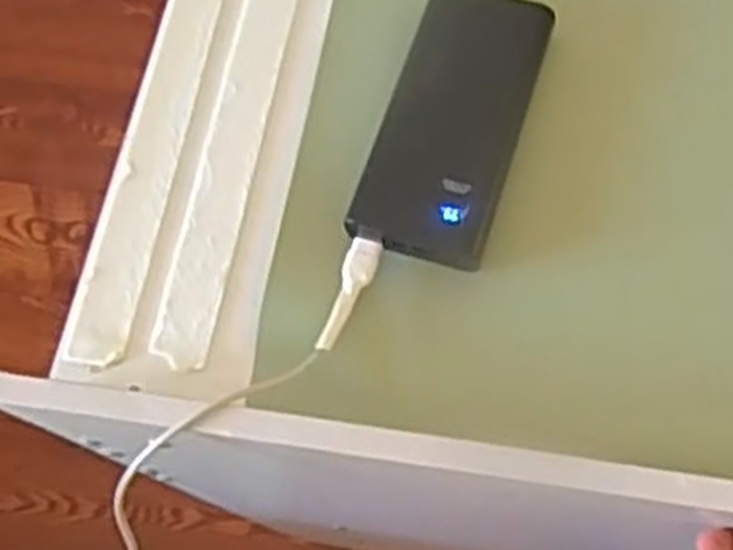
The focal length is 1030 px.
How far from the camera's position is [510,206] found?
0.509 meters

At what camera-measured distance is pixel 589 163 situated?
1.680ft

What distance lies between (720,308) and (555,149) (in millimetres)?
112

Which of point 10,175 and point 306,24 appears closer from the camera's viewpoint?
point 306,24

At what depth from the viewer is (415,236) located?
486 mm

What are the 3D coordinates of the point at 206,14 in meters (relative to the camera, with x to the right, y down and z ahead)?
(-0.087, -0.143, 0.558)

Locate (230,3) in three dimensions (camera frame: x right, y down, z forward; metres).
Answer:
(-0.075, -0.149, 0.559)

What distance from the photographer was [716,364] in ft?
1.573

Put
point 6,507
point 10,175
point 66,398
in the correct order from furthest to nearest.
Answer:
1. point 10,175
2. point 6,507
3. point 66,398

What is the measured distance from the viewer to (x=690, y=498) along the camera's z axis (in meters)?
0.406

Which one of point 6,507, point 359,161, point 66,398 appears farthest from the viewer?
point 6,507

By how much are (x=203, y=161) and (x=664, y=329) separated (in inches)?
9.63

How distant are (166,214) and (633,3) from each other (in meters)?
0.268

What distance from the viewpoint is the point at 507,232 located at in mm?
507

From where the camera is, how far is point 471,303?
0.496 meters

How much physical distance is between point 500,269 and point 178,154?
0.176 meters

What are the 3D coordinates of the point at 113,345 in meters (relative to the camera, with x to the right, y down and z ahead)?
(-0.118, 0.032, 0.507)

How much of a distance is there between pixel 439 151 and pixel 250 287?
4.39 inches

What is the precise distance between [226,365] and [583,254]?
179 millimetres

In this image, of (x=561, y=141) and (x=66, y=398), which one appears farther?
(x=561, y=141)

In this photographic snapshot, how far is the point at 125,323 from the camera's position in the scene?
509 millimetres

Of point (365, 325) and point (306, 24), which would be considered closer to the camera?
point (365, 325)

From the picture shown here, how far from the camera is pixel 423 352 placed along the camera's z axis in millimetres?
486
